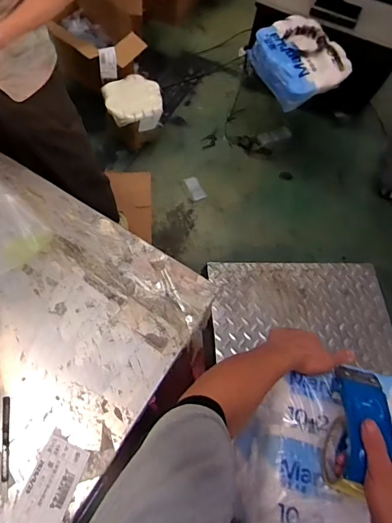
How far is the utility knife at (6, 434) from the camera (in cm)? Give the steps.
Edge pixels: (6, 396), (4, 483)
True size across the view ≈ 14.8 cm
Apparent size = √((6 − 4)² + (483 − 396)²) = 87 px
Focal length ≈ 390 px
Distance = focal length × true size / apparent size = 390 × 14.8 / 87 = 66.3 cm
